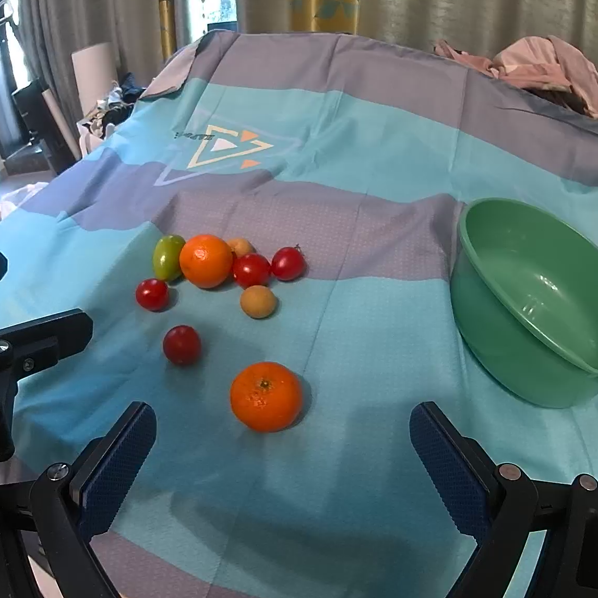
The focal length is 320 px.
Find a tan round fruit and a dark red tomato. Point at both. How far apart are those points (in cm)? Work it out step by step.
Tan round fruit: pixel (258, 300), depth ≈ 23.8 cm
Dark red tomato: pixel (182, 345), depth ≈ 21.0 cm
Difference across the image ≈ 5.9 cm
Depth difference = 23.8 - 21.0 = 2.8 cm
Straight-line distance = √(difference across the image² + depth difference²) = √(5.9² + 2.8²) = 6.5 cm
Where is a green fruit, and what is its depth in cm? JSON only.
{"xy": [165, 258], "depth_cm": 26.1}
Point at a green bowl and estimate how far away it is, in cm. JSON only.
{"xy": [547, 314], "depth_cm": 24.5}
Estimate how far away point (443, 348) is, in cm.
19.4
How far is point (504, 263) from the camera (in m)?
0.27
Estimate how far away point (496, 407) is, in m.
0.19
